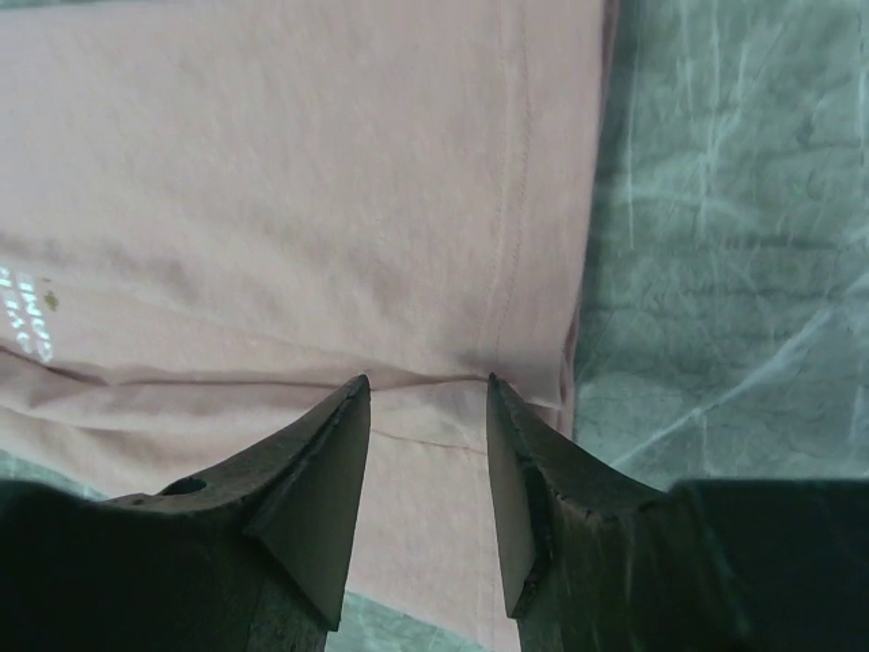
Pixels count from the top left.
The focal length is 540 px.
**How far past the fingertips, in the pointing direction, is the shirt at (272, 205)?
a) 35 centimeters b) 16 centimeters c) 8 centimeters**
c

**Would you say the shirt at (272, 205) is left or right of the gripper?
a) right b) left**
b

